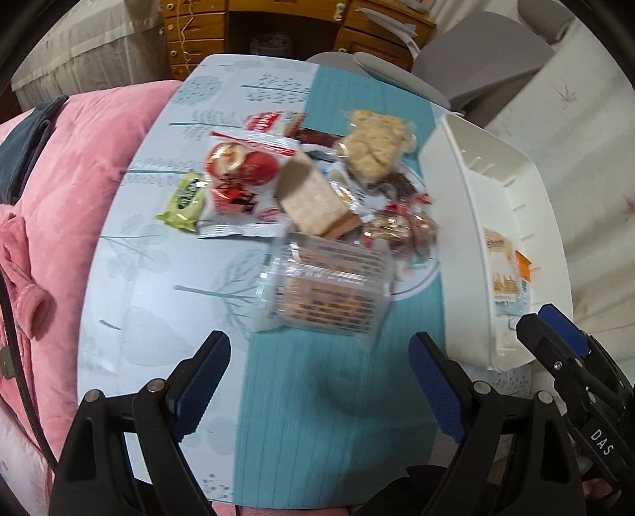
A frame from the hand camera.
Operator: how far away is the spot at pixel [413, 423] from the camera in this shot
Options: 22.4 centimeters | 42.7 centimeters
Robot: 22.4 centimeters
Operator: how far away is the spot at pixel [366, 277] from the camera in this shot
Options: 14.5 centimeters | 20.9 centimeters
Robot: 20.9 centimeters
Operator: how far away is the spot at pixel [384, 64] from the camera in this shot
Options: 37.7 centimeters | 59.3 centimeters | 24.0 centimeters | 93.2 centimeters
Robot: 37.7 centimeters
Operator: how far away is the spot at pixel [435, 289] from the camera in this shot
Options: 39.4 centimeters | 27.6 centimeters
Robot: 27.6 centimeters
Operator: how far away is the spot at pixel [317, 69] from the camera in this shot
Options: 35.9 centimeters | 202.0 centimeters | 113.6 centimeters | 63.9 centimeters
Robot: 35.9 centimeters
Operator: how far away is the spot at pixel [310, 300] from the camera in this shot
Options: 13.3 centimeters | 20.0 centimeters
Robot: 20.0 centimeters
